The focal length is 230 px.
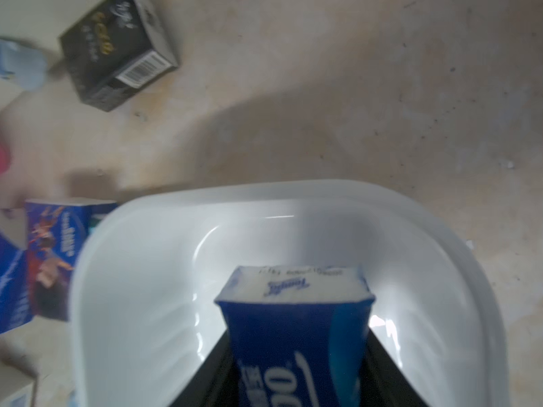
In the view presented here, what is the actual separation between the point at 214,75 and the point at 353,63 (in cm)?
8.9

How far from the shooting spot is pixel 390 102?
0.125 meters

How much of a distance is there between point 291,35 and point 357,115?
0.206 ft

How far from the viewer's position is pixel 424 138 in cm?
12.1

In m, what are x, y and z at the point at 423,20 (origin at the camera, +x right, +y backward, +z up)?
(0.084, -0.118, 0.095)

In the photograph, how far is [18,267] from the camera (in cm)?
17.4

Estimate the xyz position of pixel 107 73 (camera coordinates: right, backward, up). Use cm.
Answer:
(-10.3, -15.1, 7.7)

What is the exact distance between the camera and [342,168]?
0.135m

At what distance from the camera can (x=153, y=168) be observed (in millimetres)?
173

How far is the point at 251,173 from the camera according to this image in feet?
0.495

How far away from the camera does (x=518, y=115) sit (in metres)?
0.108

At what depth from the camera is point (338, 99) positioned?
133 millimetres

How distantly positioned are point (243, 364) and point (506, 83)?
170 mm

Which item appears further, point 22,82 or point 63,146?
point 63,146

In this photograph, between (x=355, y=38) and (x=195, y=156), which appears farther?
(x=195, y=156)

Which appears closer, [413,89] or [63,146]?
[413,89]

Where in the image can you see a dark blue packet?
[294, 317]

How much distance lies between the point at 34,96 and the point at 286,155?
0.715 ft
